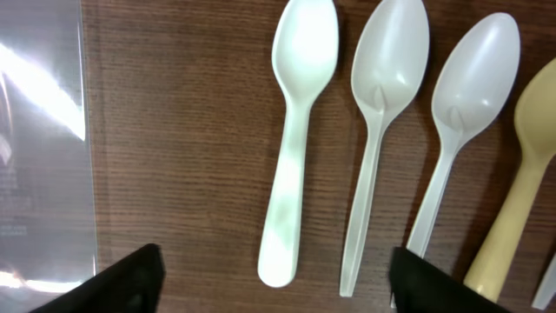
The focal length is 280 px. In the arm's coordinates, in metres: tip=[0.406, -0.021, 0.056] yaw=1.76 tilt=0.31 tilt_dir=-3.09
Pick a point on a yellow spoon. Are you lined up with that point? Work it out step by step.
Yellow spoon: at (535, 109)
Spot straight below the gripper: (270, 202)
Error right in the image ≈ 0.138 m
Error up in the image ≈ 0.053 m
Image right, in the arm's axes = (cos(yaw), sin(yaw)) = (cos(1.76), sin(1.76)) = (-0.188, 0.982)
Image up, in the arm's axes = (-sin(yaw), cos(yaw)) = (-0.982, -0.188)
Move = error right × image right + error up × image up = 0.138 × (-0.188, 0.982) + 0.053 × (-0.982, -0.188) = (-0.078, 0.126) m
Target = tip + move = (0.406, -0.021) + (-0.078, 0.126) = (0.328, 0.105) m
Distance to move = √((-0.078)² + 0.126²) = 0.148 m
Lined up (within 0.02 m)? 0.148 ≥ 0.02, so no
